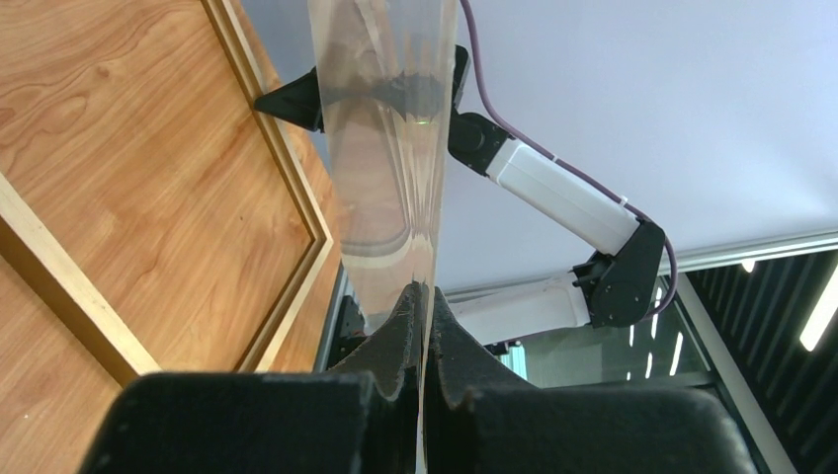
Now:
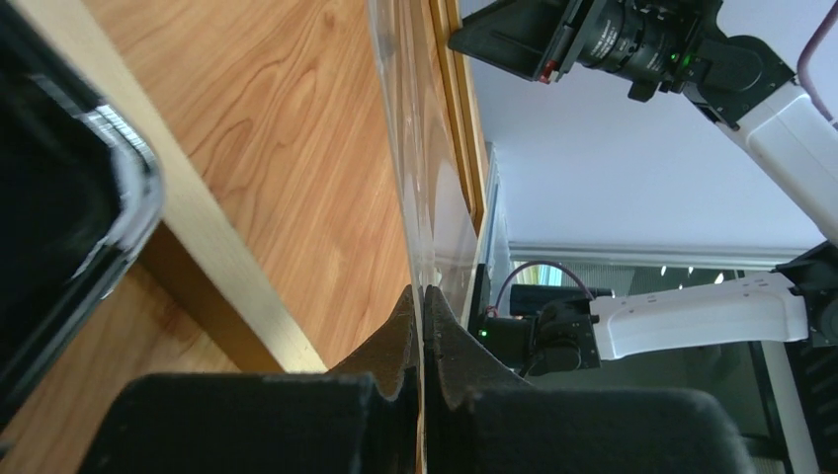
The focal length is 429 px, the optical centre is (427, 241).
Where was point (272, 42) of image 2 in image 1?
[38, 73]
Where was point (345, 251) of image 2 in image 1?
[122, 218]
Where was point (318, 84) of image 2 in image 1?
[90, 106]
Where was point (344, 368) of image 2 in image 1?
on the gripper
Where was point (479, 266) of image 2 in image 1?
[344, 297]
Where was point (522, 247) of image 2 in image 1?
hidden
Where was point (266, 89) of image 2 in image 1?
[31, 97]
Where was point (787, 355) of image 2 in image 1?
[755, 400]
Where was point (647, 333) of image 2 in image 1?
[474, 320]
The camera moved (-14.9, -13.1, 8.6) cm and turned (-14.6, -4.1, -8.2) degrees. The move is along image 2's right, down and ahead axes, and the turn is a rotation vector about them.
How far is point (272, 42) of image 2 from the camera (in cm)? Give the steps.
In image 1: (38, 73)
Lens distortion: small
With the camera's turn undone = (38, 73) rotated by (14.6, 4.1, 8.2) degrees = (72, -115)
Disparity in x = 72 - 272 = -200 px
Pixels from centre = 72 - 427 = -355 px
Depth = (focal length · move right - pixels from centre · move ahead) / disparity = (429 · (-14.9) - (-355) · 8.6) / (-200) = (-6392.1 - (-3053)) / (-200) = -3339.1 / (-200) = 16.7 cm
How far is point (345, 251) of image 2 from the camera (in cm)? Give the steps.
In image 1: (122, 218)
Lens distortion: small
With the camera's turn undone = (122, 218) rotated by (14.6, 4.1, 8.2) degrees = (164, 66)
Disparity in y = 66 - 251 = -185 px
Pixels from centre = 66 - 241 = -175 px
Depth = (focal length · move down - pixels from centre · move ahead) / disparity = (429 · (-13.1) - (-175) · 8.6) / (-185) = (-5619.9 - (-1505)) / (-185) = -4114.9 / (-185) = 22.2 cm
